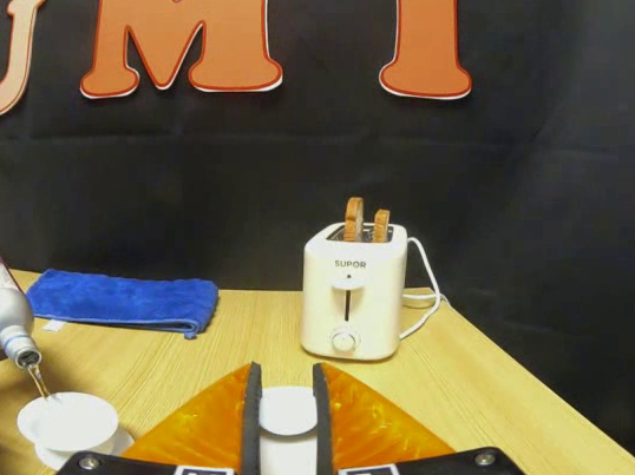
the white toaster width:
11.9 cm.
